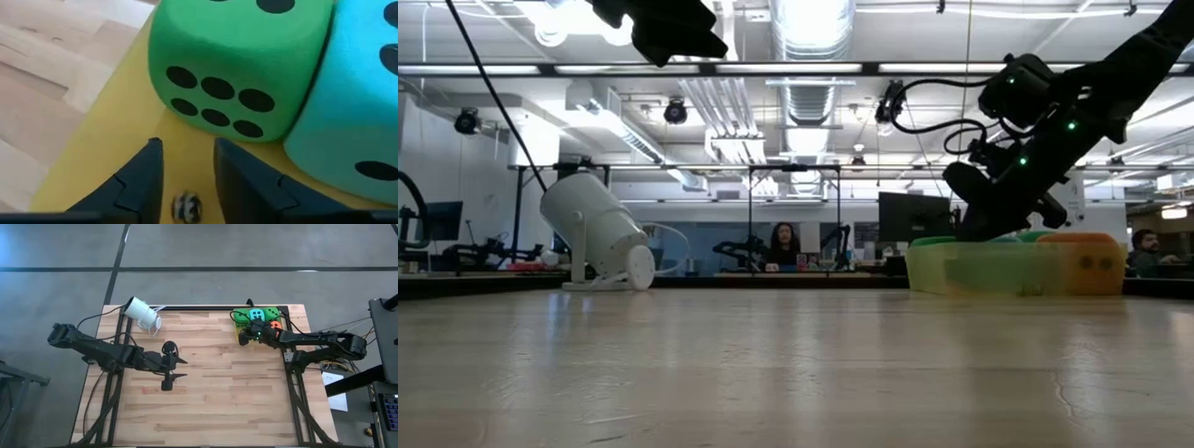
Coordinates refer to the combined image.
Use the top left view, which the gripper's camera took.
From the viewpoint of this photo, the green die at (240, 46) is 5 inches away.
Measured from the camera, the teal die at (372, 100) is 4 inches away.
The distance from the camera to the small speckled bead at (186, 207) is 6 inches.
